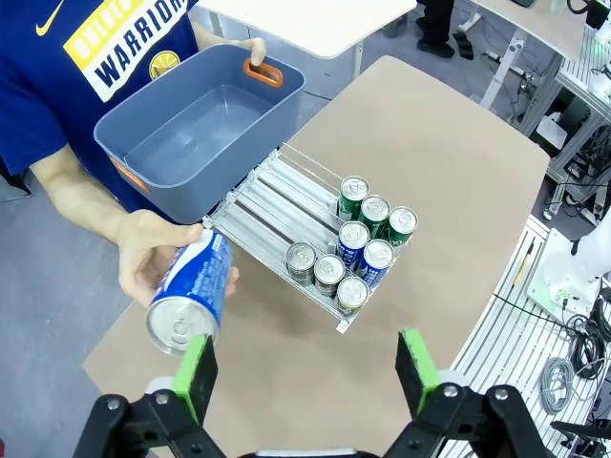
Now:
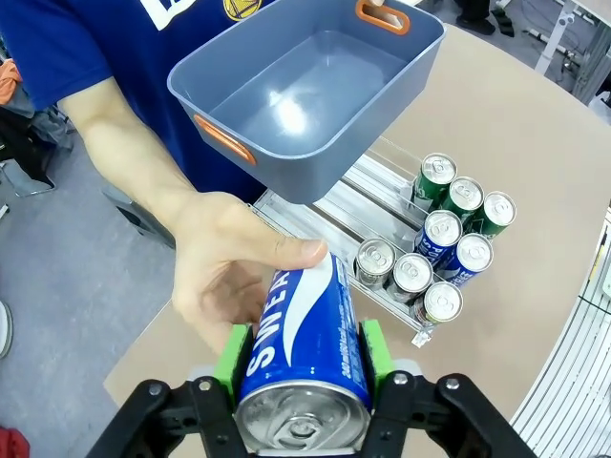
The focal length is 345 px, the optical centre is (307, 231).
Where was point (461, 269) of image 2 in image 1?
[368, 267]
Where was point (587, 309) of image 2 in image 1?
[511, 311]
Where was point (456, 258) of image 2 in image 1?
[364, 258]
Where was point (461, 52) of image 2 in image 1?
[398, 84]
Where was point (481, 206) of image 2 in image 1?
[387, 218]
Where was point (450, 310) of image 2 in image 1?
[358, 298]
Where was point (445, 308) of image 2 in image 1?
[354, 297]
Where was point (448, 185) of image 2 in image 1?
[360, 201]
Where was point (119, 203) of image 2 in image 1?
hidden
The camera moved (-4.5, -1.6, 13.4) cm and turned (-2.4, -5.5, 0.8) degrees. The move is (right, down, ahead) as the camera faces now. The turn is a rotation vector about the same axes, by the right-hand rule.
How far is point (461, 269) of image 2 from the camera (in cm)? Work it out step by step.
Match in image 1: (368, 267)
Lens distortion: too large to triangulate
Estimated depth: about 41.7 cm
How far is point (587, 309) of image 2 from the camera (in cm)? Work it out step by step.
Match in image 1: (511, 311)
Lens distortion: too large to triangulate
Estimated depth: about 59.9 cm
